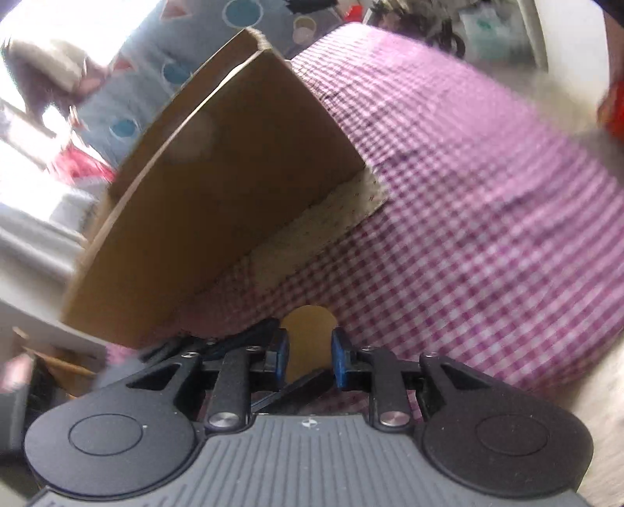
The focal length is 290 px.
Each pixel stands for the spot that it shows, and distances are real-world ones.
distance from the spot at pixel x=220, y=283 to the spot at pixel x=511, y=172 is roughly 0.246 m
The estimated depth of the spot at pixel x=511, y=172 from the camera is 0.138 m.
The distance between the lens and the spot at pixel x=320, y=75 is 0.330 m.
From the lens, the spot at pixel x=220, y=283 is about 0.257 m away.
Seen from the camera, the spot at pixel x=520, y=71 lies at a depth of 0.623 m.
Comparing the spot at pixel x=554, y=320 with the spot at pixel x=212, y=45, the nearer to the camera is the spot at pixel x=554, y=320.
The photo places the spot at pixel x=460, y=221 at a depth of 0.150 m.
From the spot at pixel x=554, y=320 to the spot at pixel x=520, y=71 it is 1.056 m.
